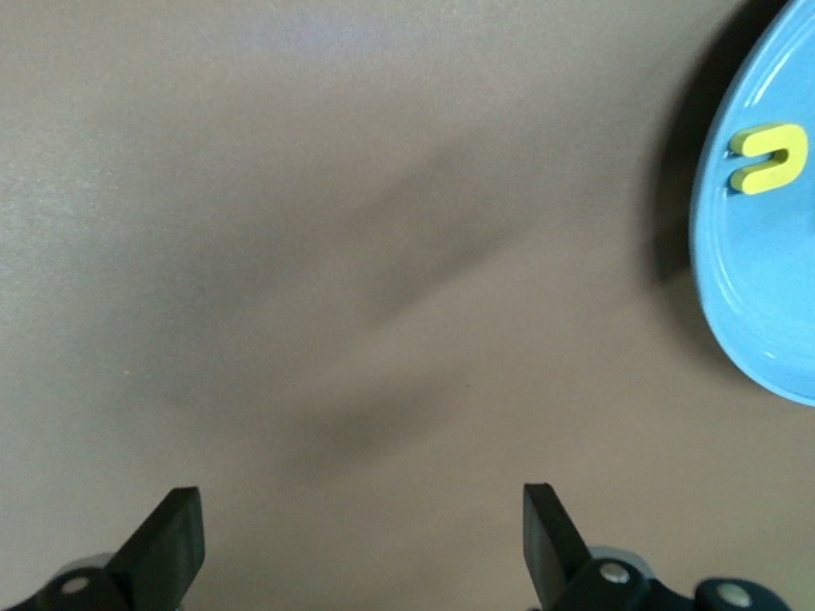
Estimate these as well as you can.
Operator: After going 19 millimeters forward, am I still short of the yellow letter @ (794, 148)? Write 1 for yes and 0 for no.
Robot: 1
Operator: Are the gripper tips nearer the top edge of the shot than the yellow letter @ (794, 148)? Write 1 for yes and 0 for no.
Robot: 0.
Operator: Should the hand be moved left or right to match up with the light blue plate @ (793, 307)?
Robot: Going by the photo, right.
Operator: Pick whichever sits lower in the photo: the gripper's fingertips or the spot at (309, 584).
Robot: The spot at (309, 584) is lower in the photo.
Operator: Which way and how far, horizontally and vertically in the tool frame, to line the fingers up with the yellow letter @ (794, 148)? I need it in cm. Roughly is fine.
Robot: The in-plane displacement from the gripper axis to the yellow letter @ (794, 148) amounts to 16 centimeters to the right and 11 centimeters up.
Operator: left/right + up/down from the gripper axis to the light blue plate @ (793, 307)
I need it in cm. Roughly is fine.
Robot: Go 18 centimeters to the right and 5 centimeters up.
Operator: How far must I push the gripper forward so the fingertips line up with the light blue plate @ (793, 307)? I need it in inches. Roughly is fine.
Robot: Around 3 inches to go.
